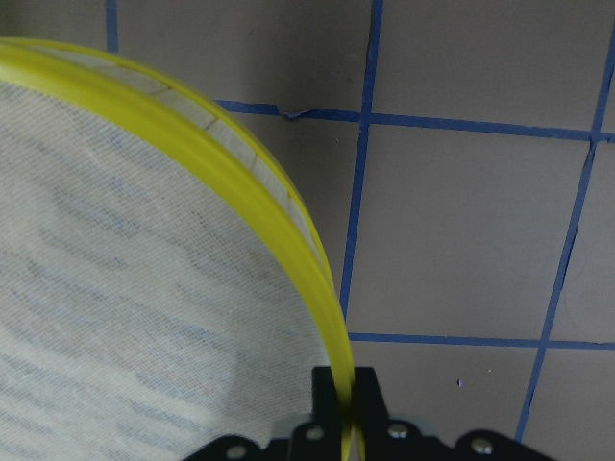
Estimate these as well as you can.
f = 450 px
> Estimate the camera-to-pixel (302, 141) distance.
43.9 cm
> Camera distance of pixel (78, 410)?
19.7 cm
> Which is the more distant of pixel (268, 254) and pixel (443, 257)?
Pixel (443, 257)
